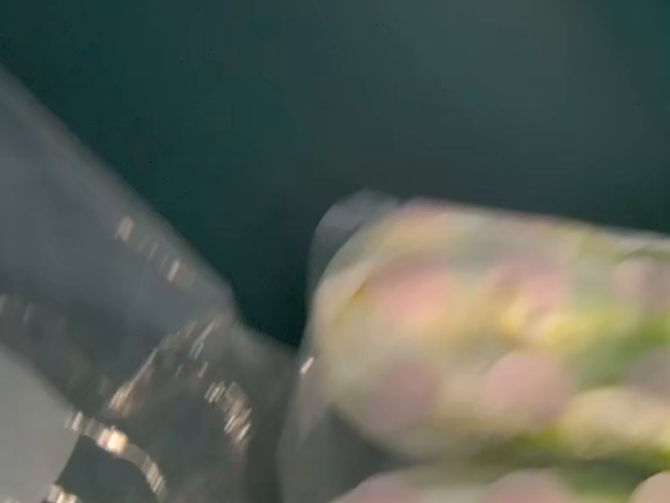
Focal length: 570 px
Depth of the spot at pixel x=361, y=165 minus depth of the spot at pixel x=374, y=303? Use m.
0.078
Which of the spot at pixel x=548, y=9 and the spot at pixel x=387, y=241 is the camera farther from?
spot at pixel x=548, y=9
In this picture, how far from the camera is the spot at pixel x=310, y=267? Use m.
0.224
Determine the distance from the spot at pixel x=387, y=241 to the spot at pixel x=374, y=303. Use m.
0.024
